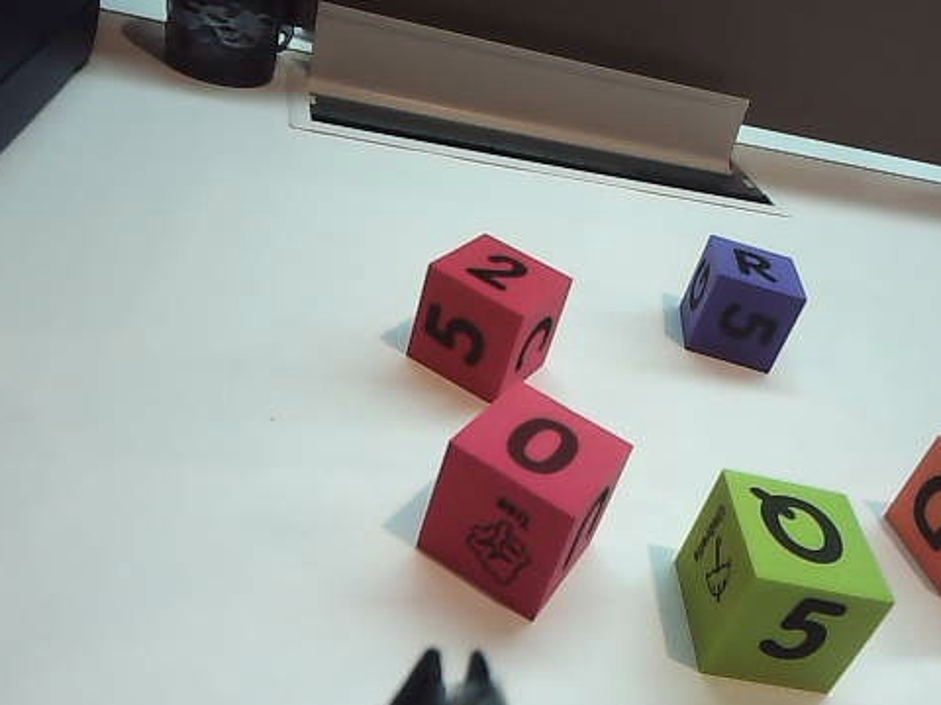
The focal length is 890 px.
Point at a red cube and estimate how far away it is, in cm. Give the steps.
Location: (493, 302)
Edges: (453, 380), (518, 250)
Size in the image = √((518 − 453)² + (380 − 250)²) = 145 px
Real size ≈ 6.8 cm
Distance = focal length × real size / size in the image = 890 × 6.8 / 145 = 41.7 cm
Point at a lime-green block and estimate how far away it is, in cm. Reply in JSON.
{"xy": [785, 590], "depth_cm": 28.7}
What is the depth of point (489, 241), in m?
0.423
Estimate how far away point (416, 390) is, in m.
0.396
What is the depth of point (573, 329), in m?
0.478
